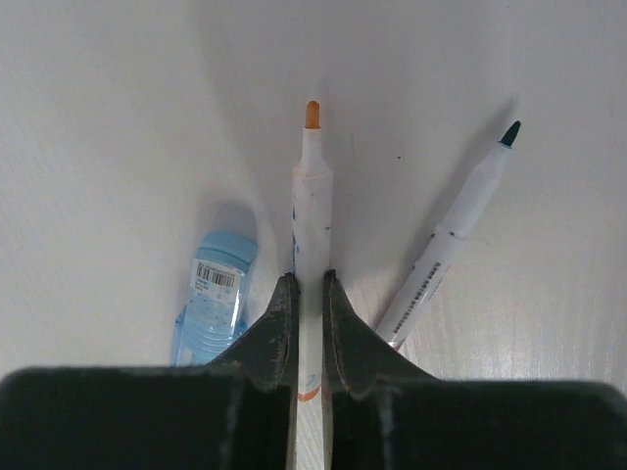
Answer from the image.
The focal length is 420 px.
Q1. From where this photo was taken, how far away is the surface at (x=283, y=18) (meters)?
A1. 0.116 meters

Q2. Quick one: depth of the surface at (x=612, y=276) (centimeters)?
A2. 13.3 centimeters

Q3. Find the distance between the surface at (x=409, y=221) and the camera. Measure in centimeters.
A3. 13.6 centimeters

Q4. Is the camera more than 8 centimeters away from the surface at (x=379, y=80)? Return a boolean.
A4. True

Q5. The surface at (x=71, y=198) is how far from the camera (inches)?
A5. 6.0 inches

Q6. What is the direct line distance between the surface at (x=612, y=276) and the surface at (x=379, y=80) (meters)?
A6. 0.097 meters

